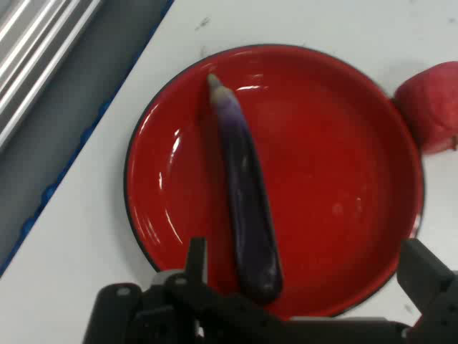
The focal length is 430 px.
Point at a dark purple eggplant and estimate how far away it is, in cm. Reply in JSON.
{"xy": [247, 208], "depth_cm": 35.1}
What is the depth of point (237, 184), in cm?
35.9
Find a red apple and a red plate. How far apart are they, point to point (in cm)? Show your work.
Red apple: pixel (433, 108), depth ≈ 35.2 cm
Red plate: pixel (336, 165), depth ≈ 38.0 cm
Gap in the image plane ≈ 8.3 cm
Depth gap = 38.0 − 35.2 = 2.8 cm
Straight-line distance = √(gap in the image plane² + depth gap²) = √(8.3² + 2.8²) = 8.8 cm
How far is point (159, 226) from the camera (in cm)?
36.0
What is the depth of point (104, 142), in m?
0.401
